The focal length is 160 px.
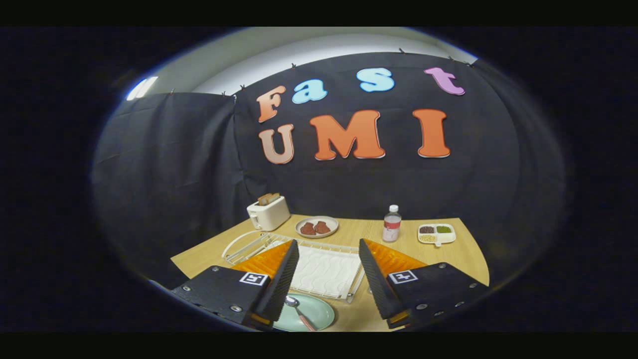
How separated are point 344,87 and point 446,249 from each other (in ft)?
2.922

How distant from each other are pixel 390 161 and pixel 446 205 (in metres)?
0.368

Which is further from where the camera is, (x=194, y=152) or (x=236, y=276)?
(x=194, y=152)

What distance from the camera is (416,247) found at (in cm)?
48.5

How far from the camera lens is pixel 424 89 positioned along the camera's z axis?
484 mm

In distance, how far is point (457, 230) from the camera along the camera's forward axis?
0.498 m

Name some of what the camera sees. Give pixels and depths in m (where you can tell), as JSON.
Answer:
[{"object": "spoon", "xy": [295, 304]}, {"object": "table", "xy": [463, 252]}, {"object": "white dish rack", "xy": [323, 269], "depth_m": 0.457}, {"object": "pale green plate", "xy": [319, 312]}]

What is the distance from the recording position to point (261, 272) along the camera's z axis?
8.2 centimetres

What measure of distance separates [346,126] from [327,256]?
2.059ft

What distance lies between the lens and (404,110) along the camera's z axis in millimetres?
564

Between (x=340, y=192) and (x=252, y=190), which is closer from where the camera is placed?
(x=340, y=192)

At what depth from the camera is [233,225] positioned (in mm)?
1081

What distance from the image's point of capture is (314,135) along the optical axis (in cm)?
78.3

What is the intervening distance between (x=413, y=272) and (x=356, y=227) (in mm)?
667

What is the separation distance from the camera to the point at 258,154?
0.997 meters

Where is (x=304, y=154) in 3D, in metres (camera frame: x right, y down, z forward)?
(-0.101, -0.189, 0.845)

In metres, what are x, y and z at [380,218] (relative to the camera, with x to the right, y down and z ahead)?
(0.279, 0.183, 0.765)

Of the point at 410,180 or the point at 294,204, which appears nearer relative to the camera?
the point at 410,180
